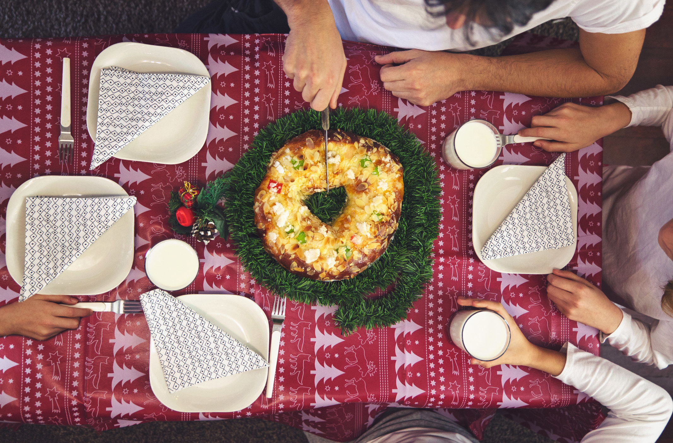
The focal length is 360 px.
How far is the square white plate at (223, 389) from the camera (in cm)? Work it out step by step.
Opposite edges: (149, 353), (268, 352)
True span ≈ 29.5 cm
Span in pixels = √((268 - 149)² + (353 - 352)²) = 119 px
Depth = focal length · true span / span in pixels = 360 · 29.5 / 119 = 89.2 cm
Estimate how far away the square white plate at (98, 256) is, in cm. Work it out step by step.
Opposite edges: (5, 233), (134, 233)
True span ≈ 31.5 cm
Span in pixels = 134 - 5 = 129 px
Depth = focal length · true span / span in pixels = 360 · 31.5 / 129 = 87.9 cm
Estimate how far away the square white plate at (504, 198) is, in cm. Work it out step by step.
Opposite edges: (525, 165), (525, 273)
True span ≈ 28.5 cm
Span in pixels = 273 - 165 = 108 px
Depth = focal length · true span / span in pixels = 360 · 28.5 / 108 = 95.0 cm
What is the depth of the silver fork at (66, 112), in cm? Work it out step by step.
Opposite edges: (66, 57), (66, 163)
True span ≈ 26.1 cm
Span in pixels = 163 - 57 = 106 px
Depth = focal length · true span / span in pixels = 360 · 26.1 / 106 = 88.6 cm
